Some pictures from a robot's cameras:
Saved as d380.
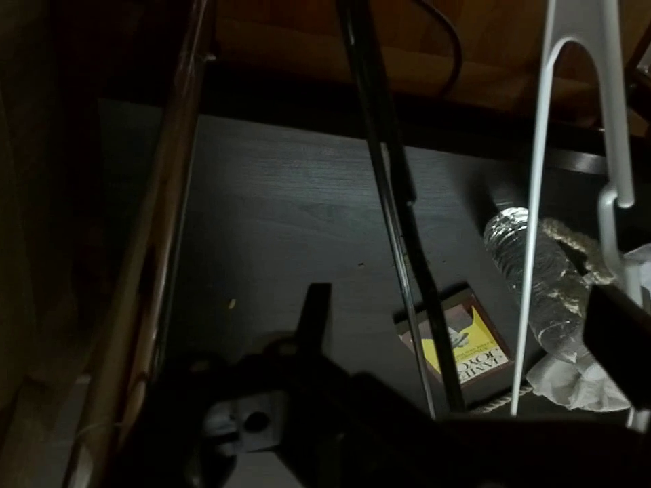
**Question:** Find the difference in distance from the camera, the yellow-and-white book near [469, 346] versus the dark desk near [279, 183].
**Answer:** It's 18.2 cm farther away.

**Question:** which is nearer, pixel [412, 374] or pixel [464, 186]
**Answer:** It's pixel [464, 186].

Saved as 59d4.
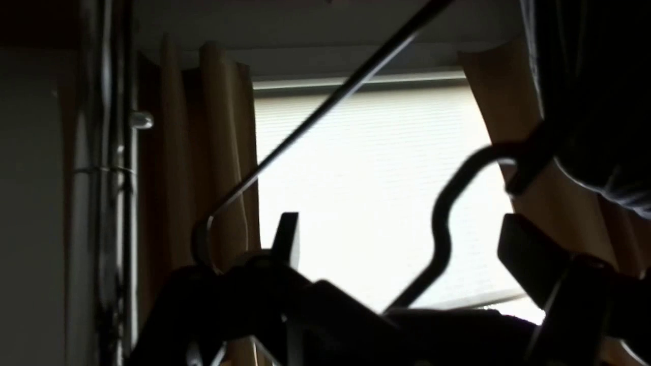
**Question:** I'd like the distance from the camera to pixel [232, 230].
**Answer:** Pixel [232, 230] sits about 110.3 cm away.

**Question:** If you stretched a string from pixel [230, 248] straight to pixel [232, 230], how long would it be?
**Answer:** About 5.2 cm, straight-line.

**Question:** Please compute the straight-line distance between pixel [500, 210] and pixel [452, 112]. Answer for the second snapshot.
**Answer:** Just about 41.7 cm.

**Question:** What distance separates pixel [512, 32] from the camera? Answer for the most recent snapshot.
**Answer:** Close to 165.7 cm.

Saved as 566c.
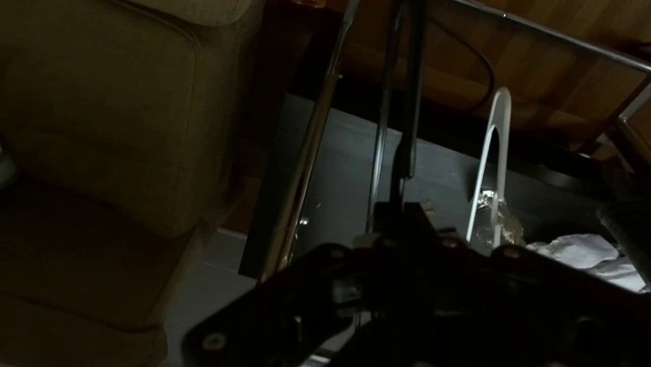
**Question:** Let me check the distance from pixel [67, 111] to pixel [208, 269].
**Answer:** It comes to 74.0 cm.

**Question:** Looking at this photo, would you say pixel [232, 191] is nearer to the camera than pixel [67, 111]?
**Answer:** Nope

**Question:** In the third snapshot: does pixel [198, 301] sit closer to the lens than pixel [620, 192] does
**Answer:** Nope

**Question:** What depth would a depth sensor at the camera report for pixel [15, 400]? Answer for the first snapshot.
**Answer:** About 72.5 cm.

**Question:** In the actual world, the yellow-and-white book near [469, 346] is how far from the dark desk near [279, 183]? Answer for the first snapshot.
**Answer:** ~35.3 cm

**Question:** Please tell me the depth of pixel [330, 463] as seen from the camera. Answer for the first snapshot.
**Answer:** Somewhere near 9.9 cm.

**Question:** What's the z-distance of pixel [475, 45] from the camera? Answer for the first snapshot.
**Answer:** Depth: 86.1 cm.

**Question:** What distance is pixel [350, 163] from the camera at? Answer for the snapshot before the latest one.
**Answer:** 136.2 cm.

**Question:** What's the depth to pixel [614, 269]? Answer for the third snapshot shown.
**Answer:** The depth is 70.1 cm.

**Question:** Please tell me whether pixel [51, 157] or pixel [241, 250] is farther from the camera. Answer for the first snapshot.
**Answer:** Pixel [51, 157], it's more distant.

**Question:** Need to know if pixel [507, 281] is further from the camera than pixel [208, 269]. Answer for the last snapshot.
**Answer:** Nope

